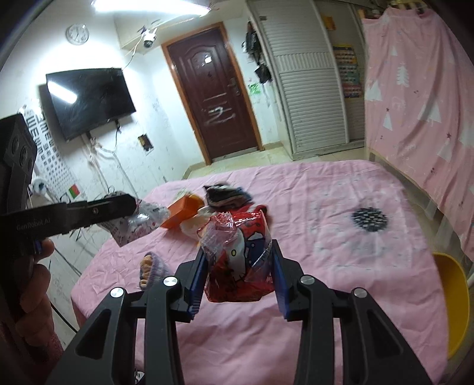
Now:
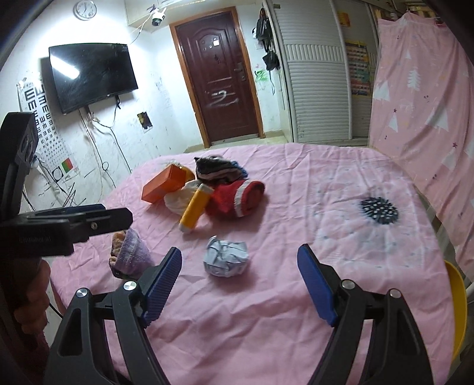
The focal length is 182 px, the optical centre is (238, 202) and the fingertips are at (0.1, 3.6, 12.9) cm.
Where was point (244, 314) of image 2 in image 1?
[259, 316]
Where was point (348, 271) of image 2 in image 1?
[341, 275]
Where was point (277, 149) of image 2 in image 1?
[276, 170]
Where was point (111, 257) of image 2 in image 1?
[141, 280]
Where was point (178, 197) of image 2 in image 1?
[193, 224]
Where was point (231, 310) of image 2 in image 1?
[248, 313]
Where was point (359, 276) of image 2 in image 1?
[350, 278]
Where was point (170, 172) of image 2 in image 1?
[184, 203]
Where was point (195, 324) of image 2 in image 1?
[221, 328]
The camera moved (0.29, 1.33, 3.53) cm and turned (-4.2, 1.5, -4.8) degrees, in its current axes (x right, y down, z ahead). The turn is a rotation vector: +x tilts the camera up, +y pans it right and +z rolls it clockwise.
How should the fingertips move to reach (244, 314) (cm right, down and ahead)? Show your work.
Match in image 1: (259, 316)
Lens distortion: too large to triangulate
Depth by eye ≈ 11.3 cm
Right of the camera ≈ 0.5 cm
Down from the camera ≈ 8.1 cm
From the fingertips = (right, down, depth) − fingertips = (0.5, 8.1, 11.3) − (0.1, 3.6, 12.9) = (0.4, 4.5, -1.6) cm
Between the fingers? no
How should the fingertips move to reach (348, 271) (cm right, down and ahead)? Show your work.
Match in image 1: (341, 275)
Lens distortion: noticeable, but triangulation still works here
Without the rotation = (341, 275) rotated by (4.2, -1.5, 4.8) degrees = (326, 267)
Disparity in x = 326 − 348 = -22 px
Pixels from centre = 326 − 238 = 88 px
Depth = (focal length × move right − pixels from centre × move ahead) / disparity = (182 × 0.29 − 88 × 3.53) / (-22) = (52.78 − 310.64) / (-22) = -257.86 / (-22) = 11.7 cm
Right of the camera ≈ 8.7 cm
Down from the camera ≈ 5.4 cm
From the fingertips = (right, down, depth) − fingertips = (8.7, 5.4, 11.7) − (0.1, 3.6, 12.9) = (8.6, 1.8, -1.2) cm
Between the fingers? no
